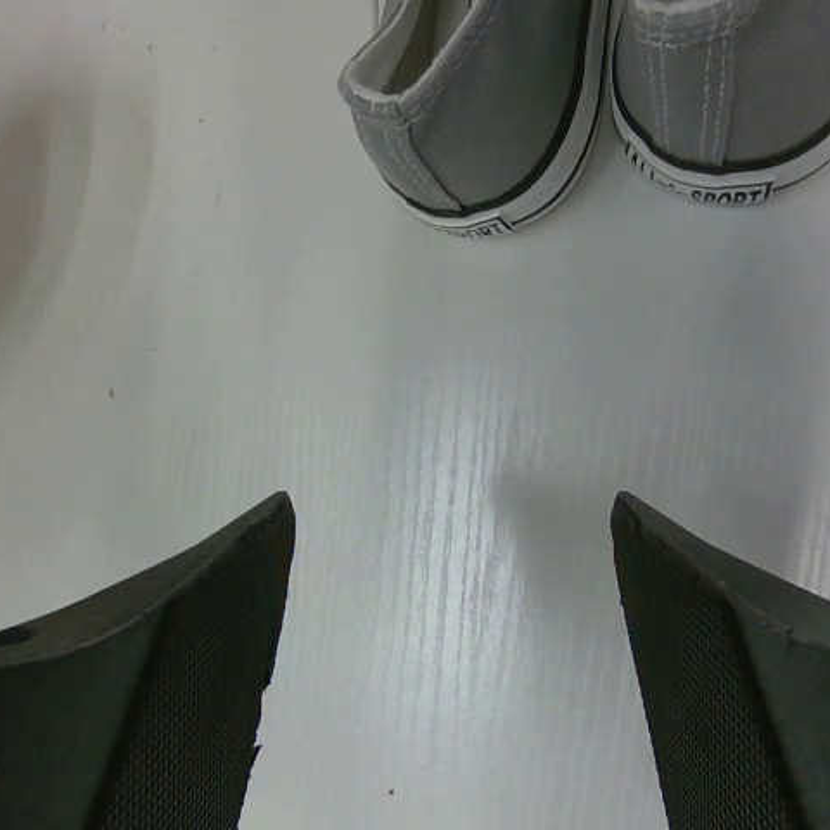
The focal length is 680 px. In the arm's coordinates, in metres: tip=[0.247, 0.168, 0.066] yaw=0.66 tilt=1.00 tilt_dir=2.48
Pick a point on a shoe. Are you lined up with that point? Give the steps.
Shoe: at (471, 95)
Going straight down, the gripper lands at: (519, 502)
Gap right in the image: about 0.009 m, after correcting for the viewing angle (in raw pixels, the point is left of the landing spot)
Gap up in the image: about 0.089 m
Image right, in the arm's axes = (cos(yaw), sin(yaw)) = (cos(0.66), sin(0.66)) = (0.790, 0.613)
Image up, in the arm's axes = (-sin(yaw), cos(yaw)) = (-0.613, 0.790)
Move = gap right * image right + gap up * image up = 0.009 * (0.790, 0.613) + 0.089 * (-0.613, 0.790) = (-0.047, 0.076) m
Target = tip + move = (0.247, 0.168) + (-0.047, 0.076) = (0.200, 0.244) m
Distance to move = sqrt((-0.047)^2 + 0.076^2) = 0.089 m
Lined up (within 0.02 m)? 0.089 >= 0.02, so no
